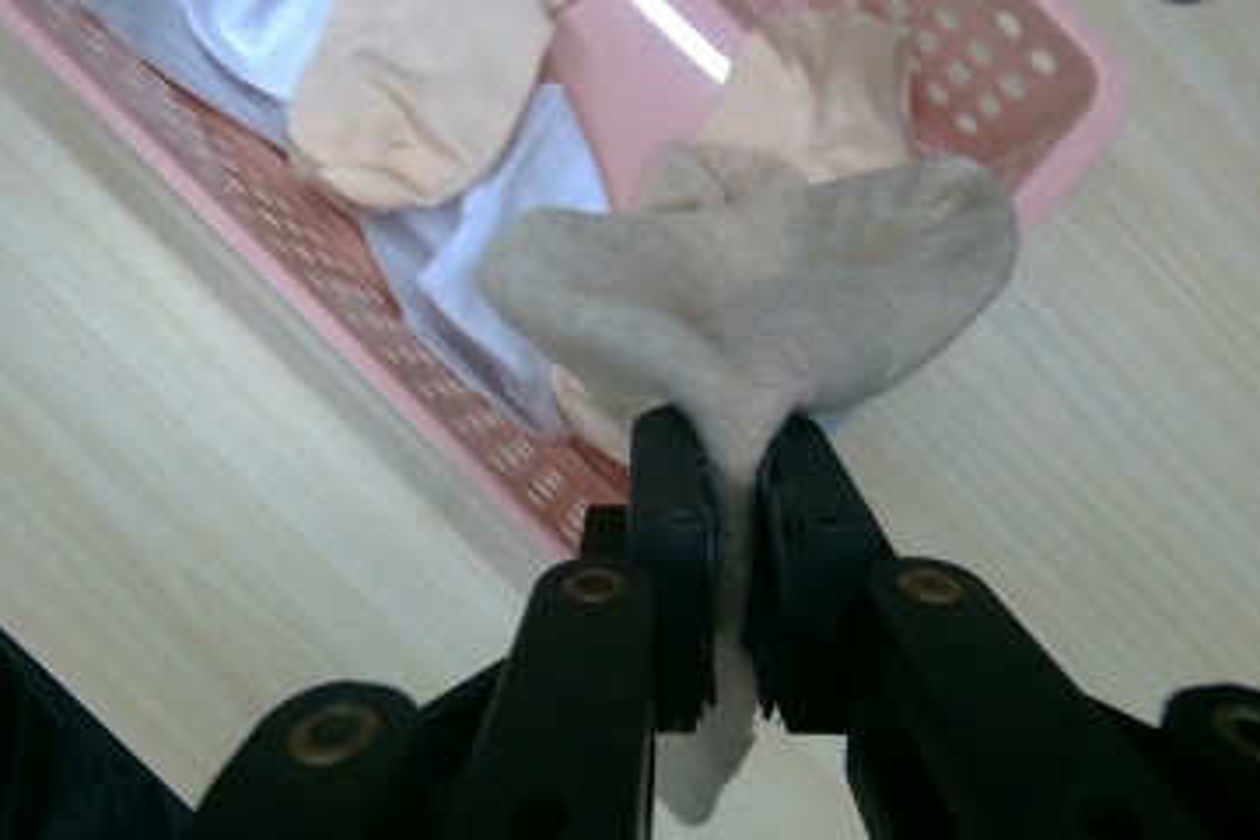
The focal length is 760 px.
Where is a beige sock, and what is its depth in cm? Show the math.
Location: (425, 64)
Edge pixels: (292, 105), (519, 105)
Apparent size = 519 − 292 = 227 px
Actual size ≈ 8.1 cm
Depth = focal length × actual size ÷ apparent size = 760 × 8.1 ÷ 227 = 27.1 cm
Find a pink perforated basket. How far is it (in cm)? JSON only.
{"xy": [1016, 85], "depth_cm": 24.0}
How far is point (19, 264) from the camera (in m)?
0.288
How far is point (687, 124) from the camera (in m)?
0.288
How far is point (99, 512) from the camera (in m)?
0.292
